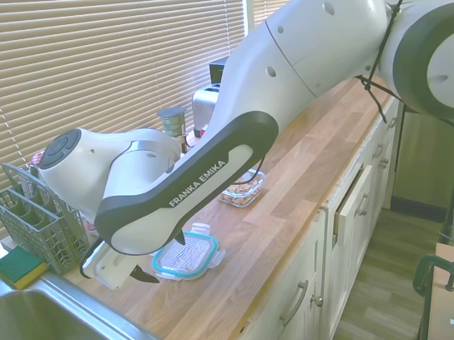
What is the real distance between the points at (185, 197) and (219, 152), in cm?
7.0
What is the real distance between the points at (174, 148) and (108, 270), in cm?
23.4
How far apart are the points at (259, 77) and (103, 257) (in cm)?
38.5
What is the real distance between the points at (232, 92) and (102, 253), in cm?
35.2
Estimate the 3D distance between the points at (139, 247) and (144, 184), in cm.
7.5
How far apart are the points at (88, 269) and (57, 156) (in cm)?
20.3
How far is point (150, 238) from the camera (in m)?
0.386
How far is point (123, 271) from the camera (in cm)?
55.5
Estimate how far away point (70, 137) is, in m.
0.434
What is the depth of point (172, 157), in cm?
45.9
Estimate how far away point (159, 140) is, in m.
0.462
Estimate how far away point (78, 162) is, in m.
0.421
